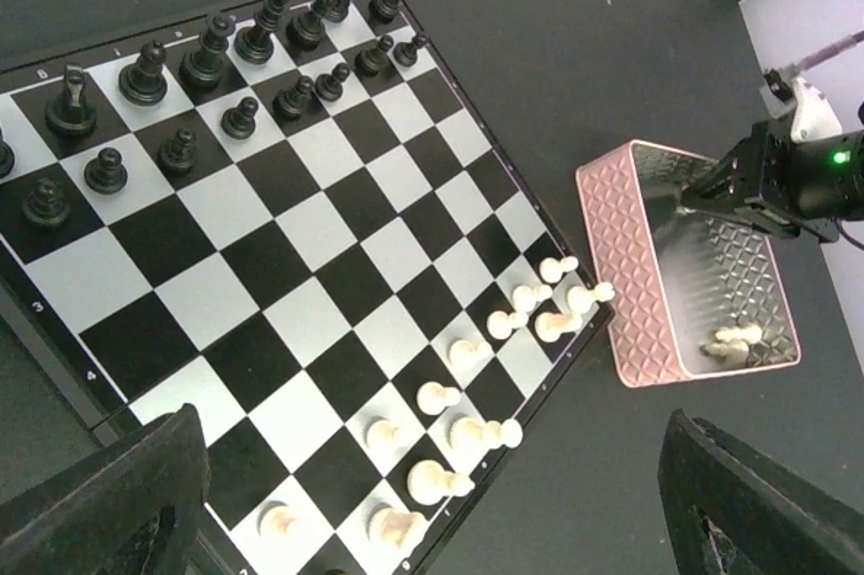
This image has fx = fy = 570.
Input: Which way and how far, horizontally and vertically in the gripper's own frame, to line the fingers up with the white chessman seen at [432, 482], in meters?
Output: Move 0.003 m left and 0.138 m down.
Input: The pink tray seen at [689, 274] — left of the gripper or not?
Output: No
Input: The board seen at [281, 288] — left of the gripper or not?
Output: Yes
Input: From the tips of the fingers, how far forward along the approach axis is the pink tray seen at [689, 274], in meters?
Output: 0.358 m forward.
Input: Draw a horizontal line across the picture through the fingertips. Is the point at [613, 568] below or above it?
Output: In the picture, the point at [613, 568] is below the fingertips.
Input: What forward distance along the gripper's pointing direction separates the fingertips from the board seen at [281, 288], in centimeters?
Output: 15.6 cm from the fingertips.
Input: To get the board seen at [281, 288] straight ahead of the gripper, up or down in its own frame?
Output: It's down.
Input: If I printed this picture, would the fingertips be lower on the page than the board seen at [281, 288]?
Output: Yes.
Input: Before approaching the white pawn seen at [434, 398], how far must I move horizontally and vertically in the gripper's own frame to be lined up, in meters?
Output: It's 0.002 m left and 0.116 m down.
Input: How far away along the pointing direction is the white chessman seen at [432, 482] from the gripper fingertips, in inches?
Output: 4.7 in or so.
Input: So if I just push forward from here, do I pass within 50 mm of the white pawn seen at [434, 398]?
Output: No
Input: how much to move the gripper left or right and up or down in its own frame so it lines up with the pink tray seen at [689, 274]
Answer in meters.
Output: It's 0.212 m right and 0.156 m down.
